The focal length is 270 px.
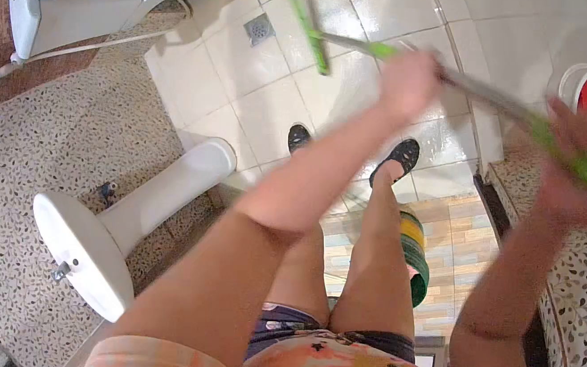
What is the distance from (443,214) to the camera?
100.8 centimetres

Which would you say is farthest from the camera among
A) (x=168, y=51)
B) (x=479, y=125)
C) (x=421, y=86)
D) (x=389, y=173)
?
(x=168, y=51)

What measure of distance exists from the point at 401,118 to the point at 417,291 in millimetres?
803

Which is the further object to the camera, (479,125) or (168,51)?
(168,51)

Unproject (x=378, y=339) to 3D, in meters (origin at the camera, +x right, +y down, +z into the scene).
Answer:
(0.152, 0.274, 0.412)

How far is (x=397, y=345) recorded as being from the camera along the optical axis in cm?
40.1

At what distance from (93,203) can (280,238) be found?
97.9cm

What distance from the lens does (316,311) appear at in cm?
48.4

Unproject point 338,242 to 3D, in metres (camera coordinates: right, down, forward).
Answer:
(0.220, 0.291, 1.312)

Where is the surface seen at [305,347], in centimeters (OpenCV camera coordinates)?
(1.1, 15.0, 21.9)

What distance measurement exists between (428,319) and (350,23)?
4.971 ft

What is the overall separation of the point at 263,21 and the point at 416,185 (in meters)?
0.851

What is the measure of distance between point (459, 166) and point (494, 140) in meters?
0.203

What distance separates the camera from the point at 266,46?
94.6 cm

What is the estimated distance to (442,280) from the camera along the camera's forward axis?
117.5 cm

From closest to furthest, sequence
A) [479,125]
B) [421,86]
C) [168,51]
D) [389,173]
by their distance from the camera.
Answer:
[421,86] → [479,125] → [389,173] → [168,51]

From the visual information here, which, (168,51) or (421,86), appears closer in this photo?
(421,86)

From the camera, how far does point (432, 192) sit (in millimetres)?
974

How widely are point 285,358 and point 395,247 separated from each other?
1.442ft

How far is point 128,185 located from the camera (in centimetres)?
102.7

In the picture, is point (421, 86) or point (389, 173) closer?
point (421, 86)

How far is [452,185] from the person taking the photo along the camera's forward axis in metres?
0.917

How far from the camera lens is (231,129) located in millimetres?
1178
